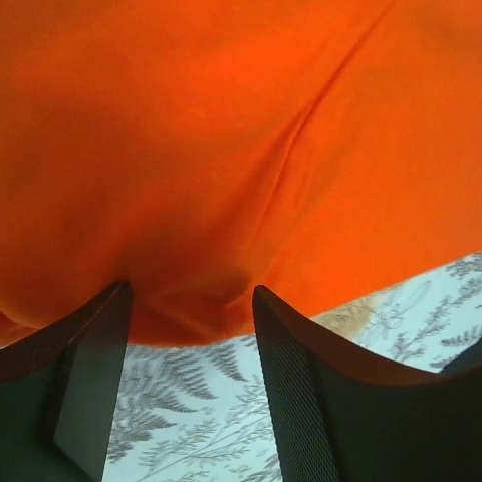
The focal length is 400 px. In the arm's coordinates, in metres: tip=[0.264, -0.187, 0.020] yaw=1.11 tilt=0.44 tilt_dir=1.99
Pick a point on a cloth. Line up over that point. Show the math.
Cloth: pixel (196, 151)
Where the gripper would land: (185, 286)
Offset right in the picture ≈ 0.005 m
Offset up in the picture ≈ 0.053 m
Picture right, in the arm's axes = (cos(yaw), sin(yaw)) = (cos(1.11), sin(1.11)) = (0.445, 0.896)
Picture up, in the arm's axes = (-sin(yaw), cos(yaw)) = (-0.896, 0.445)
Move = offset right × picture right + offset up × picture up = 0.005 × (0.445, 0.896) + 0.053 × (-0.896, 0.445) = (-0.045, 0.028) m
Target = tip + move = (0.264, -0.187) + (-0.045, 0.028) = (0.219, -0.159) m
Length of the move = √((-0.045)² + 0.028²) = 0.053 m
Lined up before moving (within 0.02 m)? 0.053 ≥ 0.02, so no
